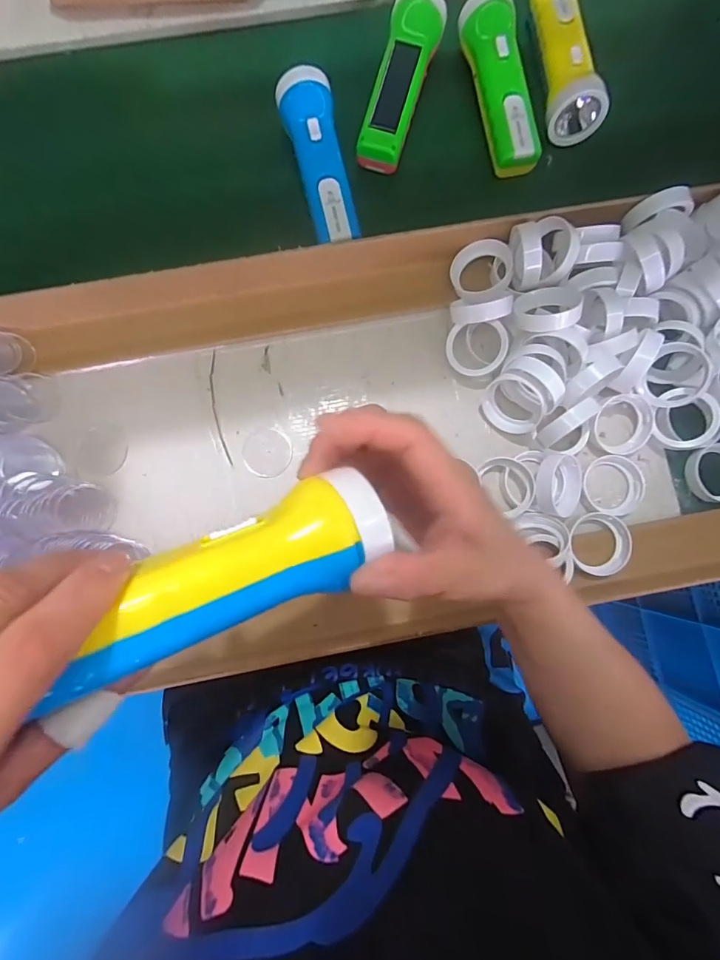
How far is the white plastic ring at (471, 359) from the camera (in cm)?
39.1
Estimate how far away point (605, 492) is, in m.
0.39
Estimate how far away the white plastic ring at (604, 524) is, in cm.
37.5
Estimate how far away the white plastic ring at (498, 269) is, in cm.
40.2
